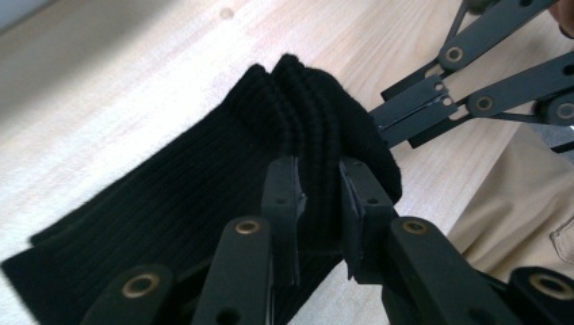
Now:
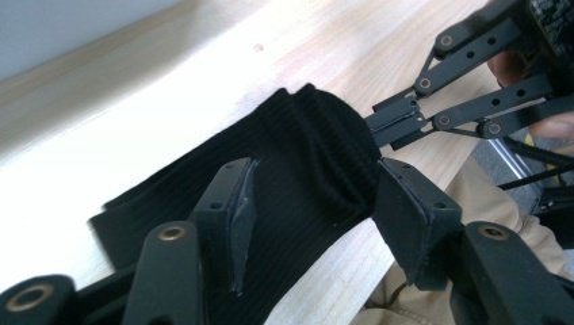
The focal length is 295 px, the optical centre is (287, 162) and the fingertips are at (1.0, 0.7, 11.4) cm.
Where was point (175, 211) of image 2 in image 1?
[137, 230]
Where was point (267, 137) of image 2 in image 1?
[243, 131]
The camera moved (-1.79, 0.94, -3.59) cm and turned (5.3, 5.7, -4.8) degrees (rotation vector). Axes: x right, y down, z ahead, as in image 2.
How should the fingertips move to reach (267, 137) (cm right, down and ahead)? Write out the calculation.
Match in image 1: (243, 131)
Lens distortion: small
Corrected for the turn = (243, 131) rotated by (-5.3, -5.7, 4.8) degrees = (214, 153)
Parallax in x = 214 - 267 = -53 px
Pixels from centre = 214 - 287 = -73 px
Depth = (focal length · move right - pixels from centre · move ahead) / parallax = (295 · (-1.79) - (-73) · (-3.59)) / (-53) = (-528.05 - 262.07) / (-53) = -790.12 / (-53) = 14.9 cm
Right of the camera = (x - centre x) · depth / focal length = (267 - 287) · 14.9 / 295 = -1.0 cm
Down from the camera = (y - centre y) · depth / focal length = (137 - 162) · 14.9 / 295 = -1.3 cm
Offset = (right, down, depth) - fingertips = (-1.0, -1.3, 14.9) - (1.0, 0.7, 11.4) = (-2.0, -2.0, 3.5) cm
Would the fingertips close on that exact spot? no
